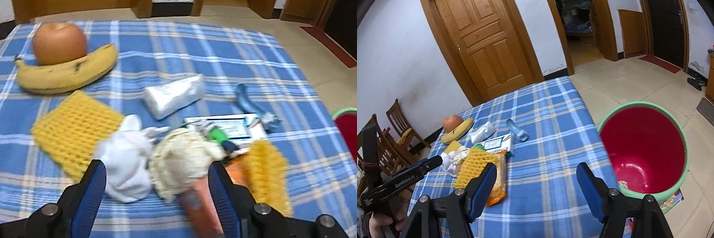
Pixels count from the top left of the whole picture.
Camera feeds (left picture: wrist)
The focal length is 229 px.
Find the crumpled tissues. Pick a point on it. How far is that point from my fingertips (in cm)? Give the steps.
Where the fingertips would meet: pixel (159, 166), depth ~ 13.1 cm
Crumpled tissues: pixel (159, 158), depth ~ 18.0 cm
Forward = object depth - fingertip depth = 18.0 - 13.1 = 4.9 cm
Right of the fingertips ~ 0.0 cm
Down from the fingertips ~ 0.7 cm
Straight-line distance = sqrt(forward**2 + right**2 + down**2) = sqrt(4.9**2 + 0.0**2 + 0.7**2) = 4.9 cm
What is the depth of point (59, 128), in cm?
20.9
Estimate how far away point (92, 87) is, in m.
0.27
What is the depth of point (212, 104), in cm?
28.1
